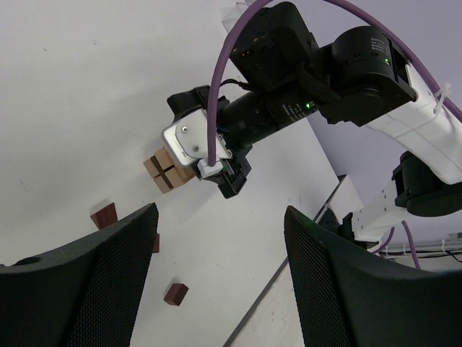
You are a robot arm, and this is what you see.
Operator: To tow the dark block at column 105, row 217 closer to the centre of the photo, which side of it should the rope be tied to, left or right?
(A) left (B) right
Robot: B
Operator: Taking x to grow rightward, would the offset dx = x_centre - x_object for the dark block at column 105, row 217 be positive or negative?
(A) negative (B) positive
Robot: B
